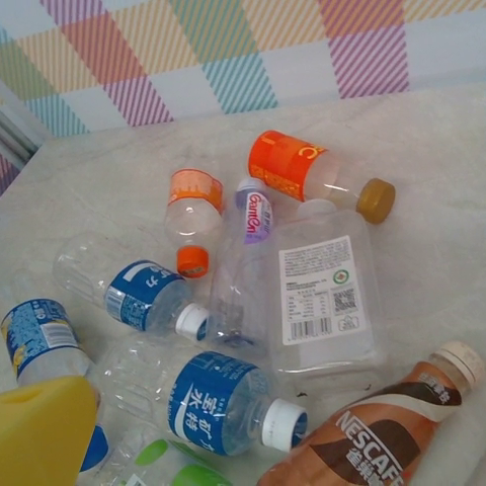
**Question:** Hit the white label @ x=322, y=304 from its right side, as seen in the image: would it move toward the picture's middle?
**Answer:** Yes.

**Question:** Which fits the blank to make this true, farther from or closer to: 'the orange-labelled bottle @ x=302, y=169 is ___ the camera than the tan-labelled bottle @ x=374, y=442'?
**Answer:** Farther from.

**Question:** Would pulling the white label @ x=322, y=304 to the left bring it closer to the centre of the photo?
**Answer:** Yes.

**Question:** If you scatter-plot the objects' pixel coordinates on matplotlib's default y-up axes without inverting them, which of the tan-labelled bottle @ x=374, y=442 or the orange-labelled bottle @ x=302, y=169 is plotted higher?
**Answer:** The tan-labelled bottle.

